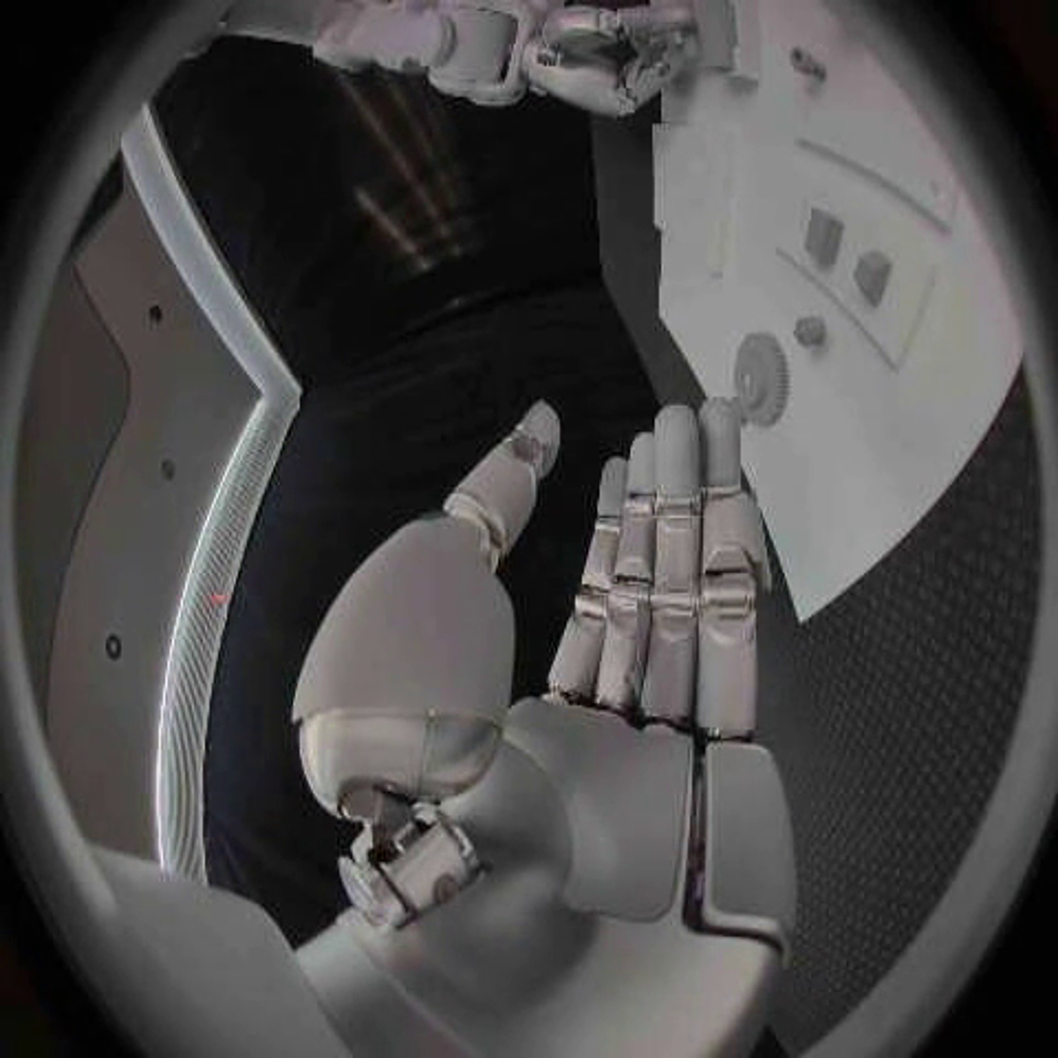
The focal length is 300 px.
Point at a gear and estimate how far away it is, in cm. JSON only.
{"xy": [761, 373], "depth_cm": 16.0}
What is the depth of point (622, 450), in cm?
59.9
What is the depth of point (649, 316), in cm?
33.5
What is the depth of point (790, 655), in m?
0.187
